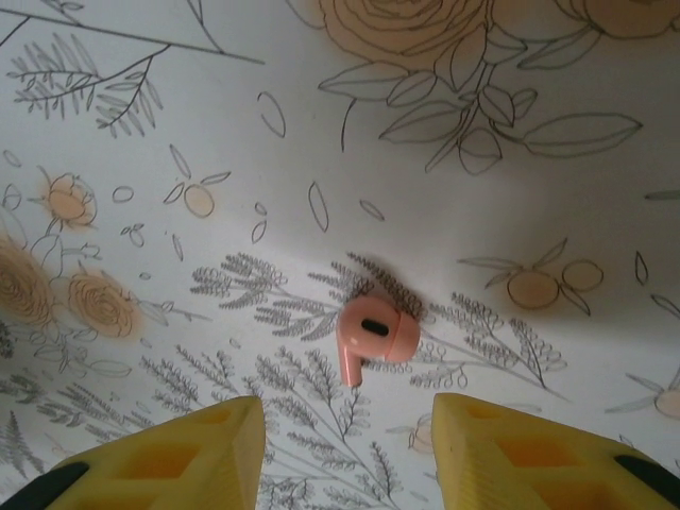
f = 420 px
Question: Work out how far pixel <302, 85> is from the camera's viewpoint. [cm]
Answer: 9.3 cm.

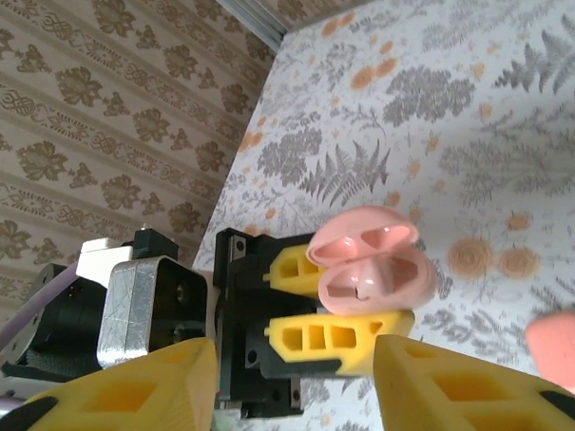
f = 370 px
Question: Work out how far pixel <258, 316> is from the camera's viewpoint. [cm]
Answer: 19.0 cm.

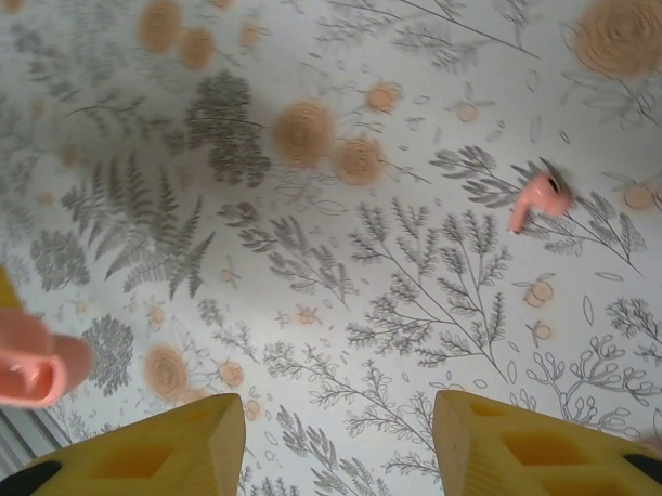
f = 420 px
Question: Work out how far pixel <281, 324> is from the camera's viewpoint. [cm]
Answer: 26.7 cm.

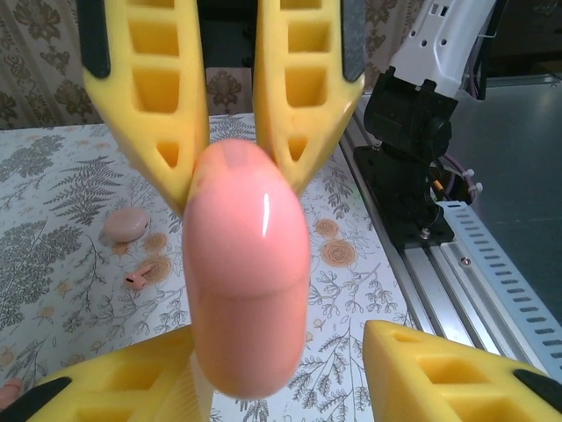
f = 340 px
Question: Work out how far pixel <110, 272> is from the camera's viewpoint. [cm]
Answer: 36.6 cm.

